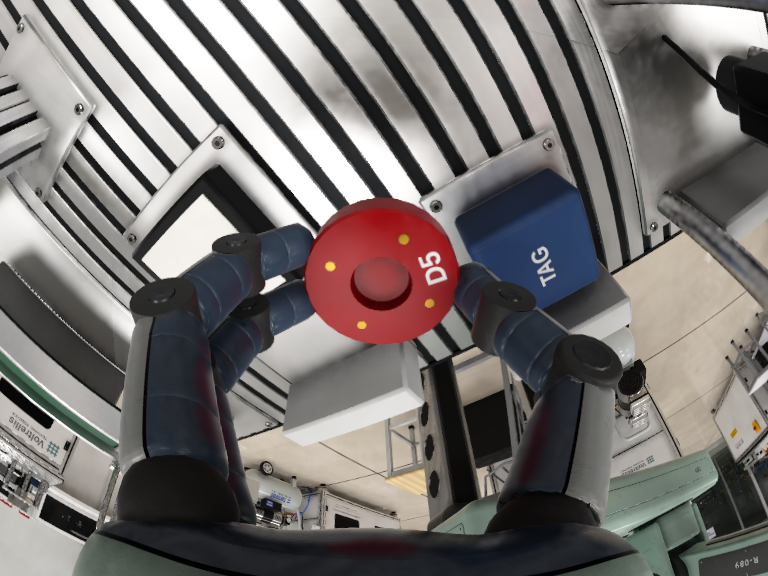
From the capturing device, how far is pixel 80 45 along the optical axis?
0.148m

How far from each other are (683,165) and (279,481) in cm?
296.3

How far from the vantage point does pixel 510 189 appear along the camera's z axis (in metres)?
0.240

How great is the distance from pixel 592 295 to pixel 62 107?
1.564 feet

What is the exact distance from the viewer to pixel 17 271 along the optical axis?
26.0 cm

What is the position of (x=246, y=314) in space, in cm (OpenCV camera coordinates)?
(-4.5, 0.9, 10.7)

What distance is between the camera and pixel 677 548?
0.340 meters

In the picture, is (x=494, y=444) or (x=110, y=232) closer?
(x=110, y=232)

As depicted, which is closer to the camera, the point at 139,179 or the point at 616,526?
the point at 139,179

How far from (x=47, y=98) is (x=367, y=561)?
0.365 m

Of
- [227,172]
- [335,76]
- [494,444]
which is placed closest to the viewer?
[335,76]

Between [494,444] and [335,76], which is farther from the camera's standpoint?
[494,444]

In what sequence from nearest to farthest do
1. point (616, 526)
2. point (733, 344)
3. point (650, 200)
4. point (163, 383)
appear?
1. point (163, 383)
2. point (650, 200)
3. point (616, 526)
4. point (733, 344)

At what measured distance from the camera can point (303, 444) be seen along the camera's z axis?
0.336 meters

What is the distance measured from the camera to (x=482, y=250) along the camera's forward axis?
0.222 meters

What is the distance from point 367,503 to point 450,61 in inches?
146.15

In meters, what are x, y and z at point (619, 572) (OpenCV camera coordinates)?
(0.029, 0.035, 0.025)

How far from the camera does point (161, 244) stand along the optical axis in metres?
0.227

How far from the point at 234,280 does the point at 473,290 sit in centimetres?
7.5

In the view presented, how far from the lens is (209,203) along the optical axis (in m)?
0.211

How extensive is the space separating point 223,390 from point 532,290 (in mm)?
224

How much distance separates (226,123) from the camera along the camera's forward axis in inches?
8.48

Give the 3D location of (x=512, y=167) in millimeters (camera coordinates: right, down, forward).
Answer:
(96, -90, 237)
